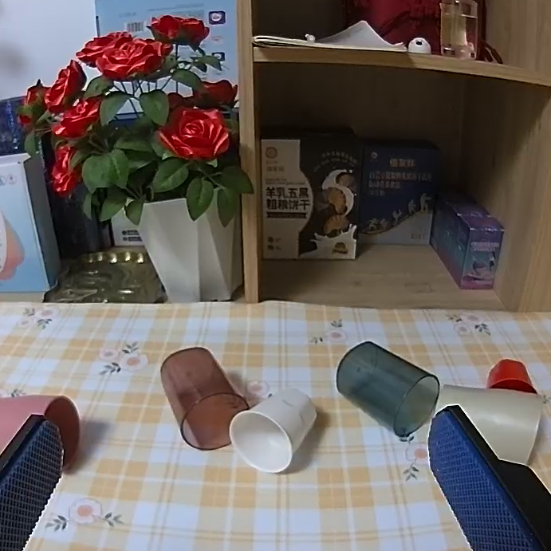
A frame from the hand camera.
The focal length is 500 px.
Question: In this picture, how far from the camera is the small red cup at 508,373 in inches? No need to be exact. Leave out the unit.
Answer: 18

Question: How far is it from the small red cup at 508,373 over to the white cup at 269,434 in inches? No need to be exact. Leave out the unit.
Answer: 10

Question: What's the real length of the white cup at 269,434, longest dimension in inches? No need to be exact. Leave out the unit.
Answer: 3

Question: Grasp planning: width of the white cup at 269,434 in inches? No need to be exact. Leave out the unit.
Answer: 2

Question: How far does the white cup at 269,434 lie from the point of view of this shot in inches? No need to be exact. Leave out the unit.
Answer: 17

